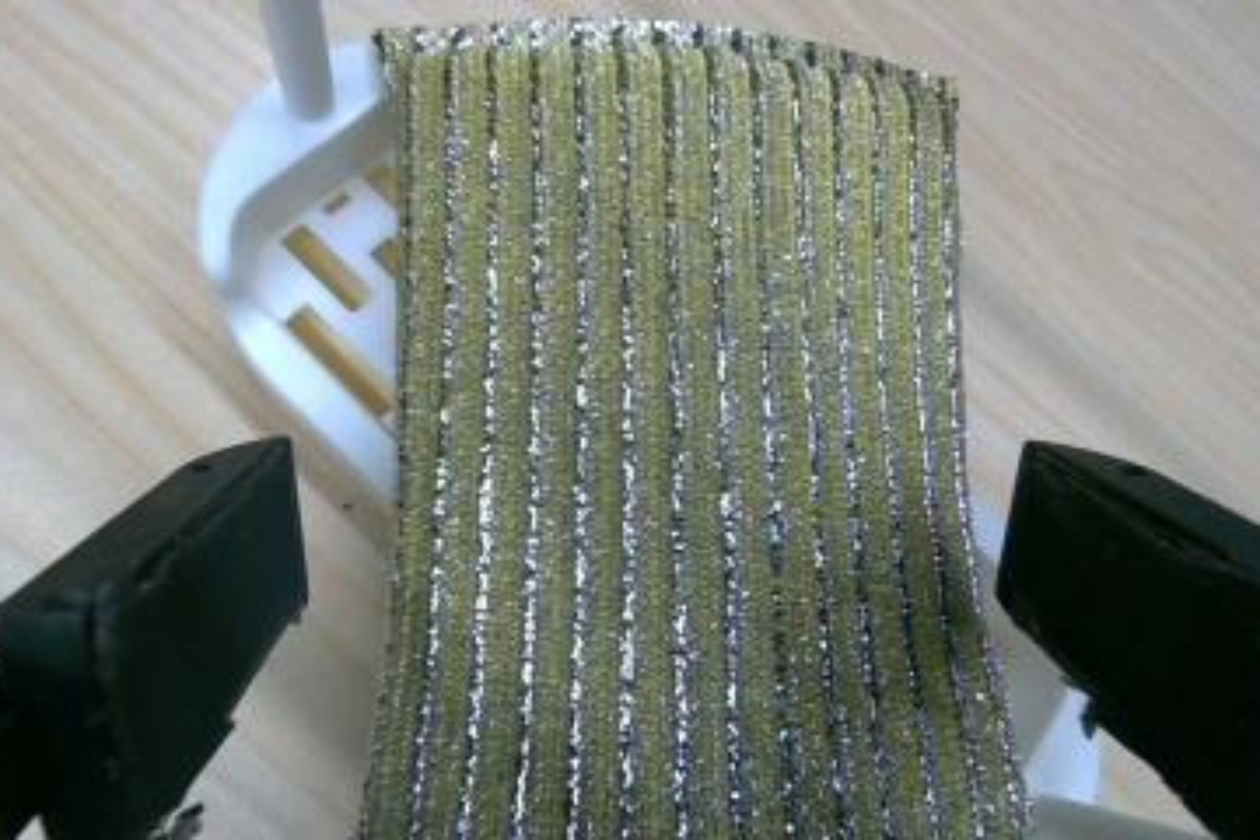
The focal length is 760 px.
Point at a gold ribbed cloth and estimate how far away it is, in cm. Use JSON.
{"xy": [691, 663], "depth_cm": 9.3}
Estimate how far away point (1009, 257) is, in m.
0.171
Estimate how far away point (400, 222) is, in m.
0.104
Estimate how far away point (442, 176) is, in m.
0.104
